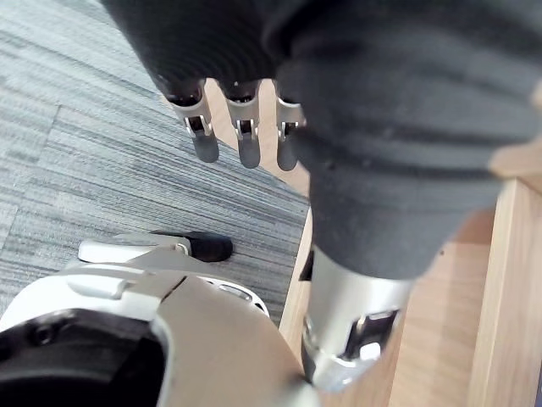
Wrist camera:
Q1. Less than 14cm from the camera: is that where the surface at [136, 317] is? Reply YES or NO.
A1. YES

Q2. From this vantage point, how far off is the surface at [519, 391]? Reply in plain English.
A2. The camera sees the surface at [519, 391] at a depth of 27.8cm.

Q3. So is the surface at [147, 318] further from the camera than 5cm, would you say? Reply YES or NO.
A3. YES

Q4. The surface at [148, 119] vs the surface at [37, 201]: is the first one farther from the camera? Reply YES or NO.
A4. YES

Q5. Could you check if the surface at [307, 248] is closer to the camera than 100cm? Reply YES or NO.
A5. YES

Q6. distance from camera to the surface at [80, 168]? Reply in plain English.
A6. The surface at [80, 168] has a depth from the camera of 49.5cm.

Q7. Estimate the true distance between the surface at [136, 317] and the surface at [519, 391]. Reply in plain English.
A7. distance from the surface at [136, 317] to the surface at [519, 391] is roughly 40.7cm

